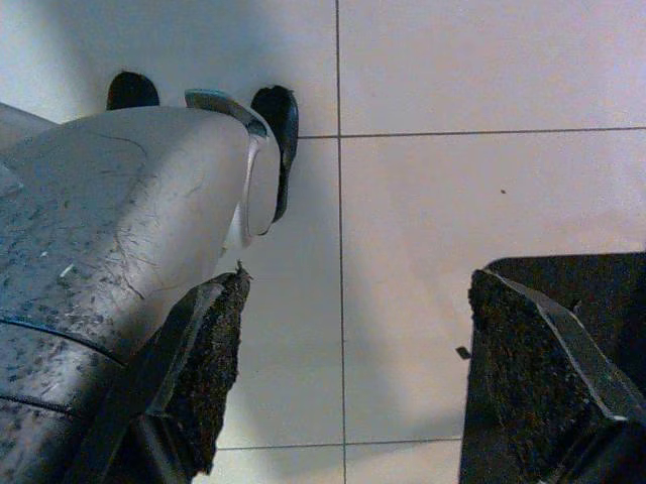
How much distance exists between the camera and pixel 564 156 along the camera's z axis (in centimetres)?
63.6

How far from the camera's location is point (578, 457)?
0.231 ft

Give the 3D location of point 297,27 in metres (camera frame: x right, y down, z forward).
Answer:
(-0.036, -0.290, 0.564)

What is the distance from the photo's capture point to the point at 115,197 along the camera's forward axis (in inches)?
4.34

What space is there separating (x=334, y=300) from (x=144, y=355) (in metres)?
0.645

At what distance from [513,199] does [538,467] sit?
2.092 feet

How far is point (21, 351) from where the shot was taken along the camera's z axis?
0.076 metres

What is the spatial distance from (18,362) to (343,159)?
0.572 meters

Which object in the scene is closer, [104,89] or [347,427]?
[104,89]

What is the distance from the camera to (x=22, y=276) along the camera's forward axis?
85 millimetres

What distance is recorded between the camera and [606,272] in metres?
0.696

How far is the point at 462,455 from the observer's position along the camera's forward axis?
33.28 inches

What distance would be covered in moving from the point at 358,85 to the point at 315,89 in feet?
0.206

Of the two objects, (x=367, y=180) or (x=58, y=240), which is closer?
(x=58, y=240)

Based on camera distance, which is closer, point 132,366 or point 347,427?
point 132,366

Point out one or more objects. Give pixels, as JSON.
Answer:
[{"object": "tiled floor", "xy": [485, 192]}]

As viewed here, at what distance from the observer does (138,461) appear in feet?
0.219

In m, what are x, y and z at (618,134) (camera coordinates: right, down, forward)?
(0.454, -0.158, 0.626)
